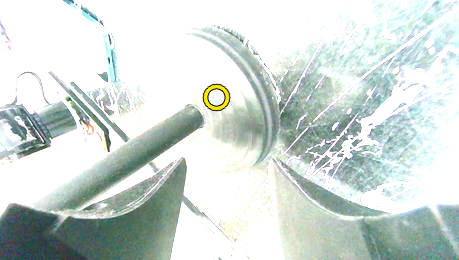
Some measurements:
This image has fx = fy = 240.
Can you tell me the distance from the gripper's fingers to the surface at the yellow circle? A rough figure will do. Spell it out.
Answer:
four centimetres
